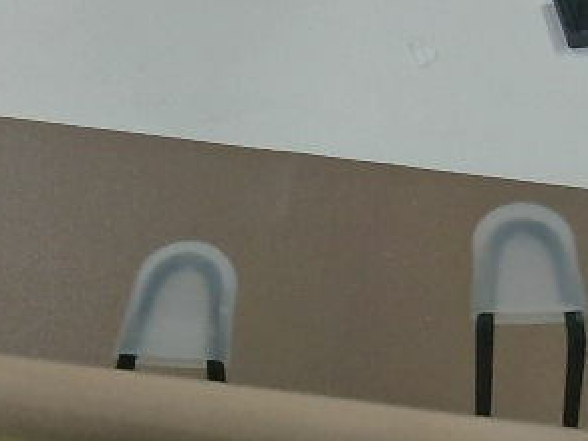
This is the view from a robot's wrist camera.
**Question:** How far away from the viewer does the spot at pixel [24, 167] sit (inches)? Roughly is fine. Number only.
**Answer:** 16

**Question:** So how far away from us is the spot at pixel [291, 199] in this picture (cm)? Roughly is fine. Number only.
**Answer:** 38

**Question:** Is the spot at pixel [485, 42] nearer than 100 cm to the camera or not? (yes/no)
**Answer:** Yes

